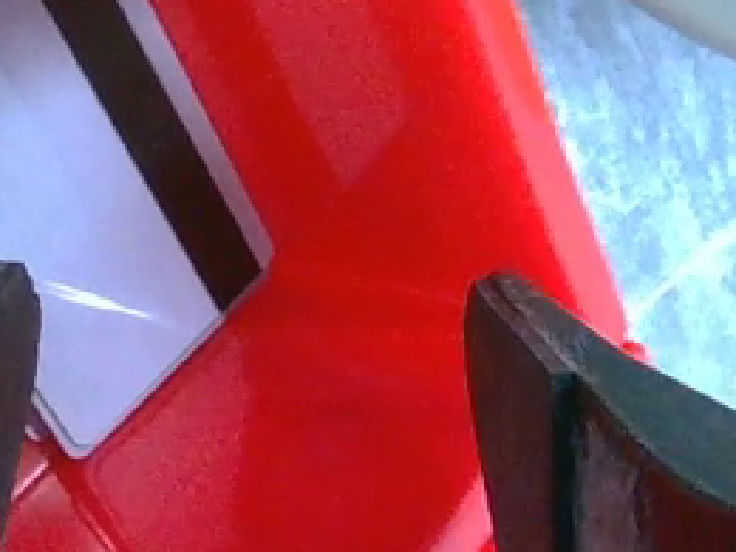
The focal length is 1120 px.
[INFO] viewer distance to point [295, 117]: 0.185 m.
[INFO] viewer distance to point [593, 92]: 0.309 m.
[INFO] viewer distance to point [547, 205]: 0.167 m.
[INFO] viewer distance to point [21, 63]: 0.172 m.
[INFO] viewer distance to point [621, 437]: 0.088 m.
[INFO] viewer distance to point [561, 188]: 0.168 m.
